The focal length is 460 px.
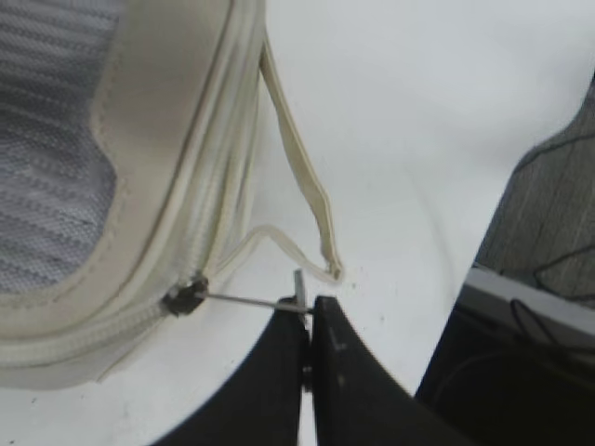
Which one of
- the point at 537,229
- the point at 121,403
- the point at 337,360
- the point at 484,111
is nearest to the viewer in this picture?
the point at 337,360

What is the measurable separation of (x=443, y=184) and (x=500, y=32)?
124mm

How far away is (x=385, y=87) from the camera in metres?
0.311

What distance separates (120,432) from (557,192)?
1.347m

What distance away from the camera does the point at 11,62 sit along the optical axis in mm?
267

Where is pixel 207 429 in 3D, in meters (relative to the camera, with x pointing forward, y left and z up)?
(0.064, 0.013, -0.031)

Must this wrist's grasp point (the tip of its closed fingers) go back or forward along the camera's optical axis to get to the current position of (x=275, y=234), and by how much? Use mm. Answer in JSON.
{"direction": "forward", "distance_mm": 164}

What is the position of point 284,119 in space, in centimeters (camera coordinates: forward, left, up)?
(29.9, 0.9, 5.8)

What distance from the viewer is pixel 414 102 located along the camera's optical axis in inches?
12.29

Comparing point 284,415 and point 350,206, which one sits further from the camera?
point 350,206

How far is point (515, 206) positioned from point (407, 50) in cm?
110.2

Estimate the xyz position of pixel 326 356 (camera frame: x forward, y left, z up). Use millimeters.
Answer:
(88, -6, -28)

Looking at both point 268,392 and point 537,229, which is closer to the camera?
point 268,392

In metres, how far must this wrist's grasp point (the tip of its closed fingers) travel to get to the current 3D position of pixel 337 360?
0.035

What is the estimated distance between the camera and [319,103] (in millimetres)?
303

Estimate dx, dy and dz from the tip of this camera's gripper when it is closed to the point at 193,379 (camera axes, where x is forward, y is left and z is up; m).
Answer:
(0.143, 0.062, -0.063)

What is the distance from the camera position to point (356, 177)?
29.7 cm

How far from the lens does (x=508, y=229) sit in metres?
1.265

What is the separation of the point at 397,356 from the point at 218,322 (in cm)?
11.1

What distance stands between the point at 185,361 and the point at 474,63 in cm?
27.5

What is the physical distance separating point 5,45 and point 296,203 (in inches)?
7.66

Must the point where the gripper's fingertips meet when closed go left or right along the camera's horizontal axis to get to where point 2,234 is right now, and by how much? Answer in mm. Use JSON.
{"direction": "left", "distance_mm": 155}

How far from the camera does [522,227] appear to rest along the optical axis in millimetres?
1272

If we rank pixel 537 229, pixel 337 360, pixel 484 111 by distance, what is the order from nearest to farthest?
pixel 337 360 → pixel 484 111 → pixel 537 229

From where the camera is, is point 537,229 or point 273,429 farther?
point 537,229

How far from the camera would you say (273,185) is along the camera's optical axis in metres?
0.291

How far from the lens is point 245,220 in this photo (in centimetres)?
28.2
